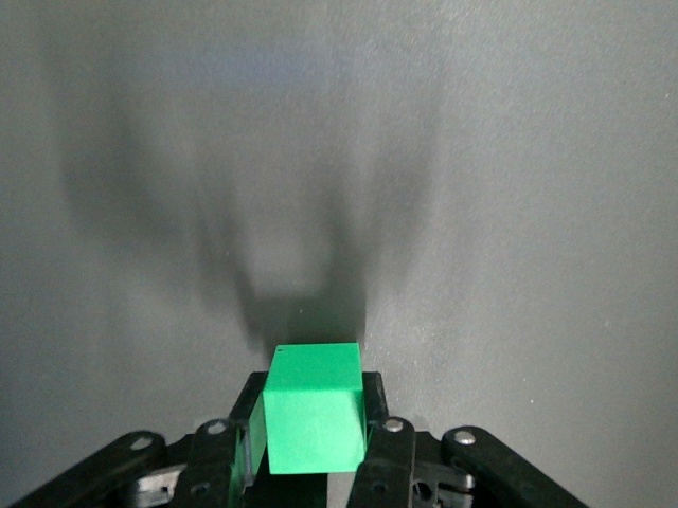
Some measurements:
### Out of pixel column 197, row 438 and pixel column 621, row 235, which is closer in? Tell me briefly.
pixel column 197, row 438

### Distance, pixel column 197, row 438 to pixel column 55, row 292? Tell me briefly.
About 0.104 metres, straight-line.

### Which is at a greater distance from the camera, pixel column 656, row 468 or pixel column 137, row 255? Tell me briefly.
That's pixel column 656, row 468.

